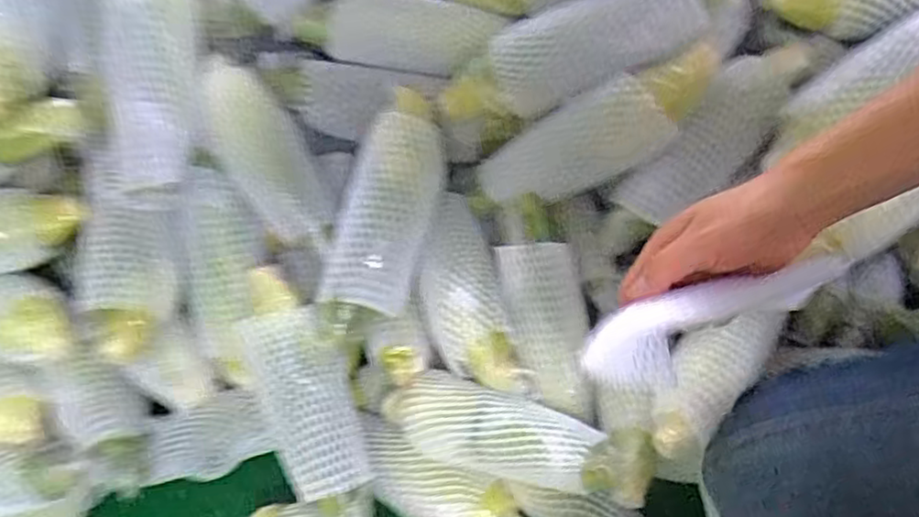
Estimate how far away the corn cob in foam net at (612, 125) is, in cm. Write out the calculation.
Opposite edges: (477, 186), (718, 66)
Real size ≈ 23.5 cm
Apparent size = √((718 − 477)² + (186 − 66)²) = 269 px
Focal length ≈ 680 px
Distance = focal length × real size / apparent size = 680 × 23.5 / 269 = 59.4 cm
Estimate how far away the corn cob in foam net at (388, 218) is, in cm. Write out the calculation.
Opposite edges: (413, 94), (345, 307)
Real size ≈ 19.8 cm
Apparent size = √((413 − 345)² + (307 − 94)²) = 224 px
Distance = focal length × real size / apparent size = 680 × 19.8 / 224 = 60.1 cm
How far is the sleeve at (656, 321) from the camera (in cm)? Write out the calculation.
Opposite edges: (609, 387), (830, 255)
Real size ≈ 15.5 cm
Apparent size = √((830 − 609)² + (387 − 255)²) = 257 px
Distance = focal length × real size / apparent size = 680 × 15.5 / 257 = 41.0 cm
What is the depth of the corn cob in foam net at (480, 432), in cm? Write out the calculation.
Opposite edges: (386, 397), (596, 465)
Real size ≈ 19.1 cm
Apparent size = √((596 − 386)² + (465 − 397)²) = 221 px
Distance = focal length × real size / apparent size = 680 × 19.1 / 221 = 58.8 cm
